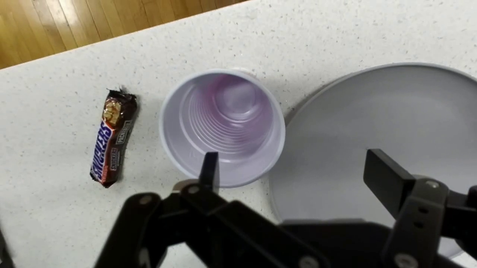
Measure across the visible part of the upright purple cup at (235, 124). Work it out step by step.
True size ~ 9.2 cm
Opposite edges: (164, 148), (280, 110)
Size in pixels = sqrt((280 - 164)**2 + (148 - 110)**2) = 122 px
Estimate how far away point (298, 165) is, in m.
0.324
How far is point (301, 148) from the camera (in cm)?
31.5
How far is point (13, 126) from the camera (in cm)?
35.5
